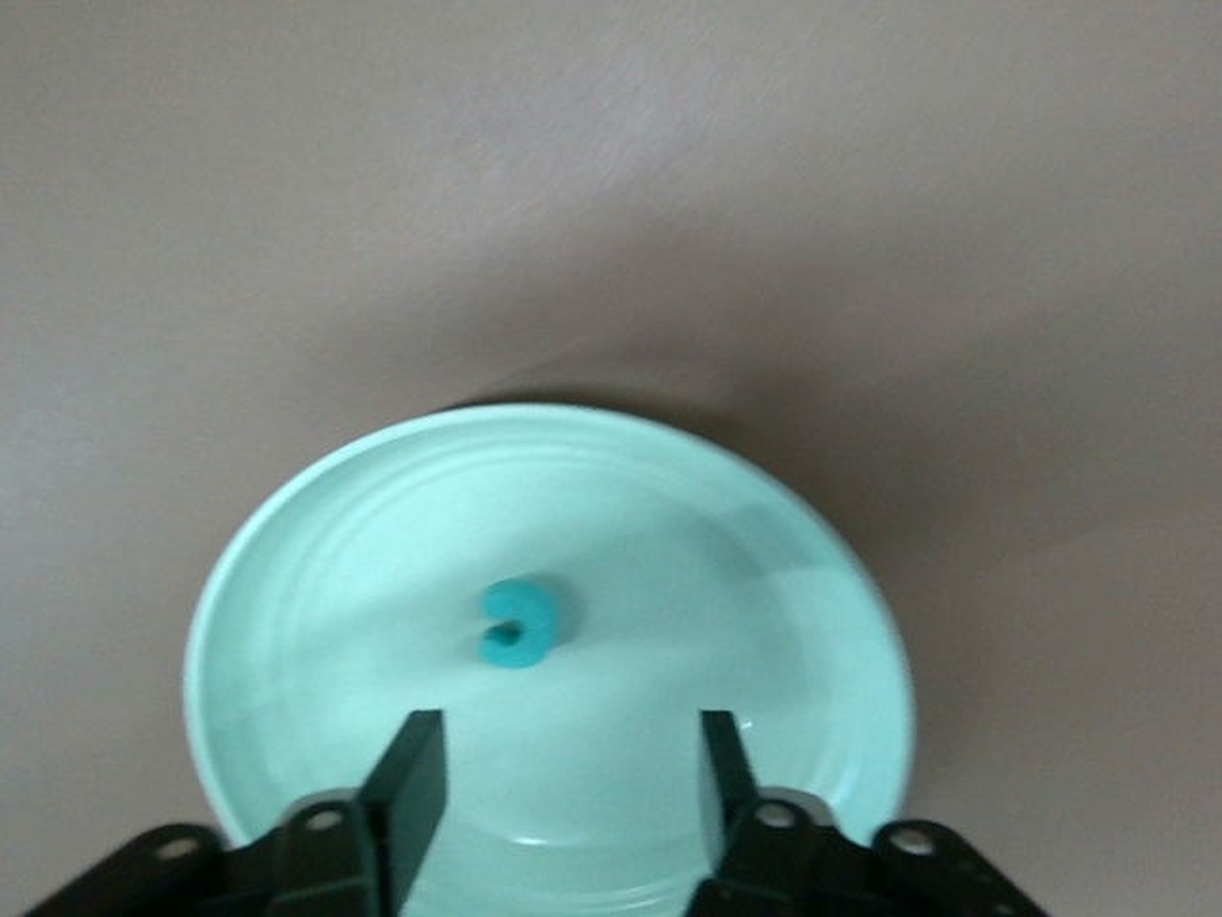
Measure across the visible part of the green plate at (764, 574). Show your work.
True span ≈ 18.7 cm
Edge pixels: (186, 661), (905, 661)
Apparent span = 905 - 186 = 719 px
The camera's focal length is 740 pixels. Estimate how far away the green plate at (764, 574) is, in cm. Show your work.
Depth = focal length · true span / apparent span = 740 · 18.7 / 719 = 19.2 cm
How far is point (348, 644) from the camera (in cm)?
21.3
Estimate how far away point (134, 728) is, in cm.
23.4
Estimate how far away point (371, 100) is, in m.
0.174
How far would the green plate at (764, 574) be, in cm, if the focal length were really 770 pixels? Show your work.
Depth = focal length · true span / apparent span = 770 · 18.7 / 719 = 20.0 cm
